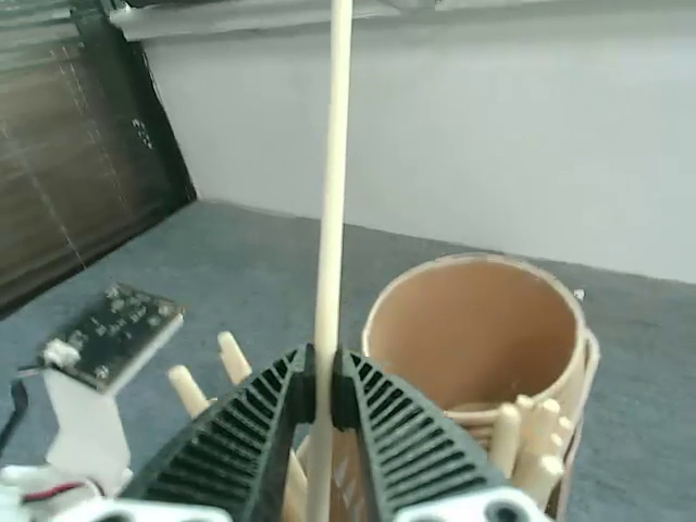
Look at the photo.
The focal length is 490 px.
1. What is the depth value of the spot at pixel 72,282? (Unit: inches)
24.2 inches.
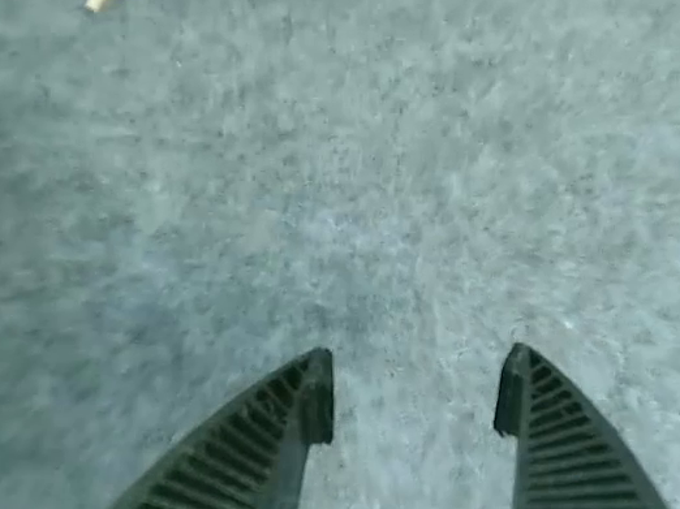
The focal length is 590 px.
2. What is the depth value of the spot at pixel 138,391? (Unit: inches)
6.5 inches.
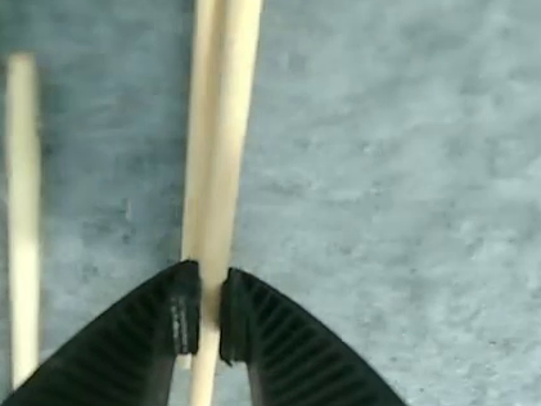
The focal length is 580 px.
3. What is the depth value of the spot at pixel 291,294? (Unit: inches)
5.3 inches.
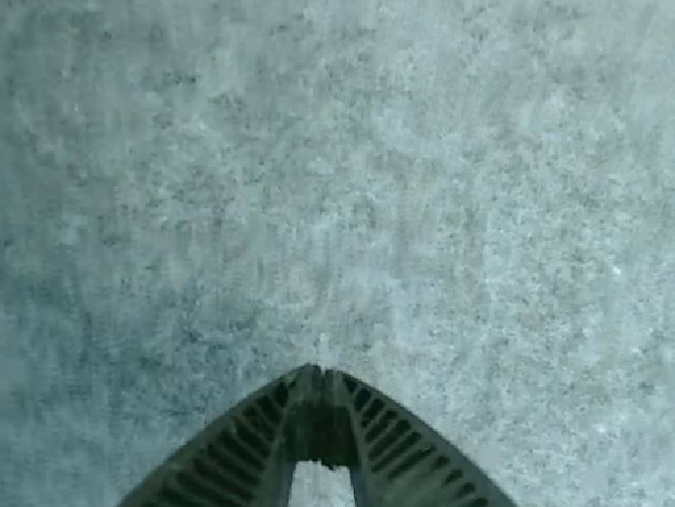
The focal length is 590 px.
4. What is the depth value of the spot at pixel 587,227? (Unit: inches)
6.6 inches.
